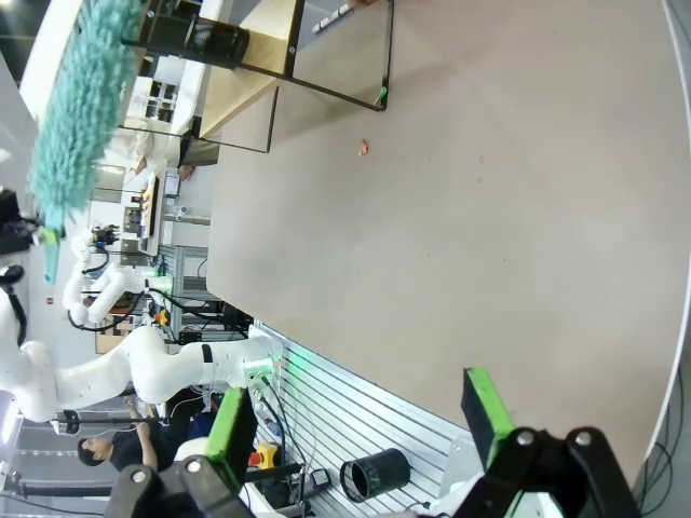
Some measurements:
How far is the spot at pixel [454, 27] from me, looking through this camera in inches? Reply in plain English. The depth is 16.4 inches.
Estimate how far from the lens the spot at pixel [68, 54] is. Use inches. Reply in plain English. Its depth is about 12.3 inches.
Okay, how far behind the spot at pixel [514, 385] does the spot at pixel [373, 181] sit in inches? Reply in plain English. 7.7 inches farther.
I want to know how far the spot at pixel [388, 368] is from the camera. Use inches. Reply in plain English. Somewhere near 19.4 inches.
